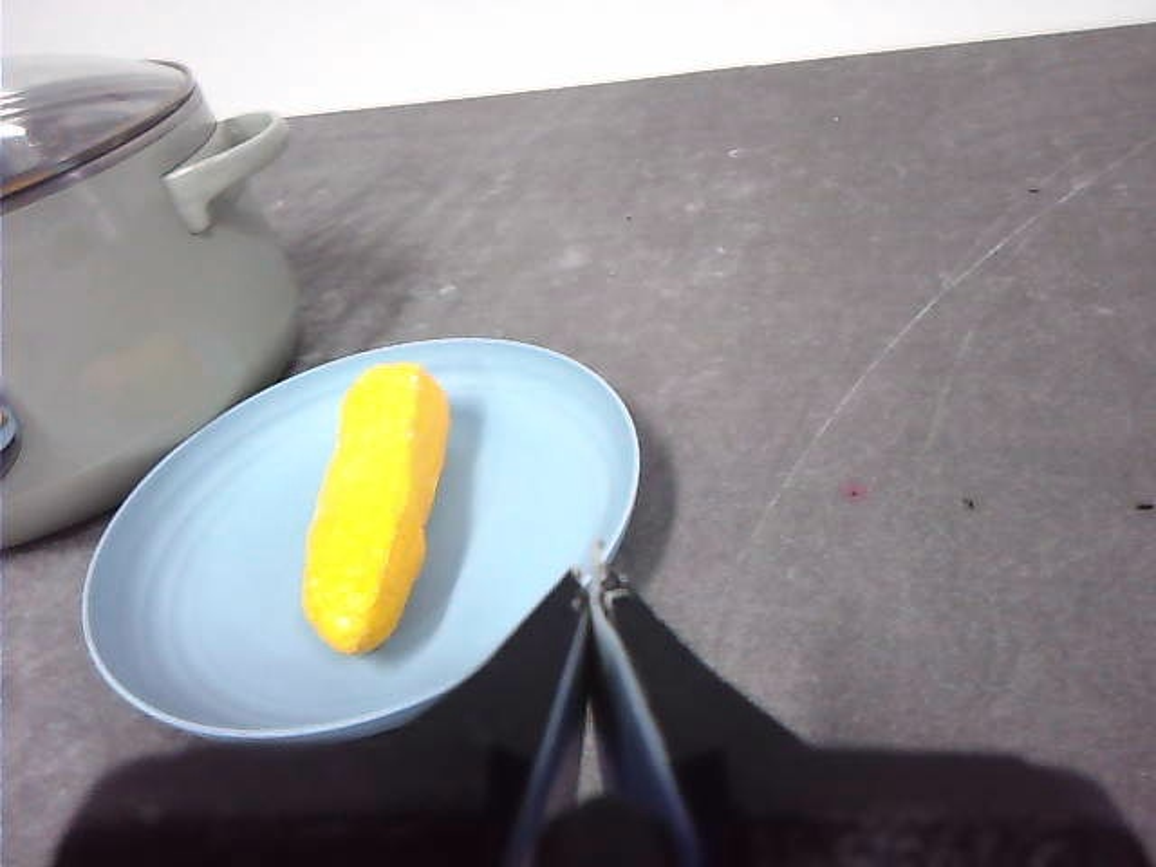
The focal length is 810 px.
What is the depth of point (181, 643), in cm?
27.8
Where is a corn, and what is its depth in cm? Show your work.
Location: (374, 503)
Opposite edges: (318, 495), (429, 520)
Span in the image = √((429 - 318)² + (520 - 495)²) = 114 px
Real span ≈ 4.0 cm
Distance = focal length × real span / span in the image = 810 × 4.0 / 114 = 28.4 cm
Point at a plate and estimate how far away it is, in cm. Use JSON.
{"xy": [201, 578], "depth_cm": 30.4}
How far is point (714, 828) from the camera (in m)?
0.06
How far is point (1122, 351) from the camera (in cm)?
32.7
